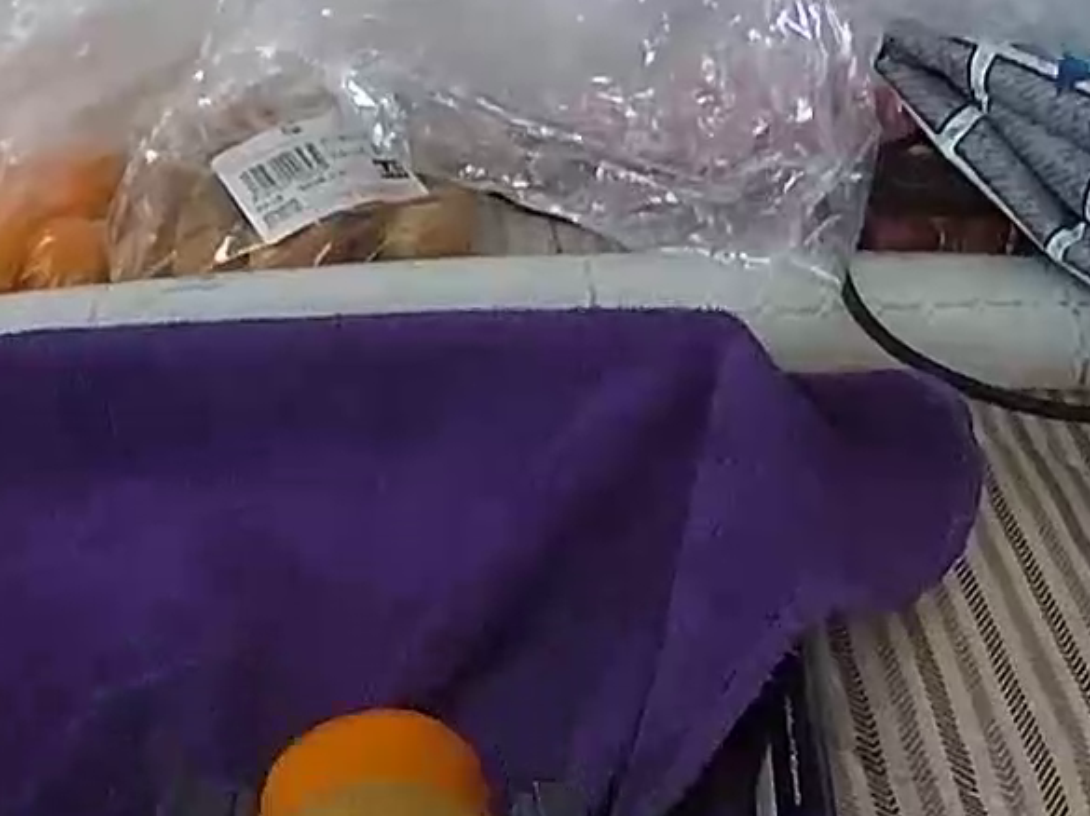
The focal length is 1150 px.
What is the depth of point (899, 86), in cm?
26.5
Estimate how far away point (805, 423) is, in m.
0.206
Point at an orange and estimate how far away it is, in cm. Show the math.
Location: (377, 748)
Endpoints: (269, 773), (481, 765)
Apparent size = √((481 − 269)² + (773 − 765)²) = 212 px
Actual size ≈ 3.1 cm
Depth = focal length × actual size ÷ apparent size = 1150 × 3.1 ÷ 212 = 16.8 cm
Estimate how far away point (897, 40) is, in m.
0.259
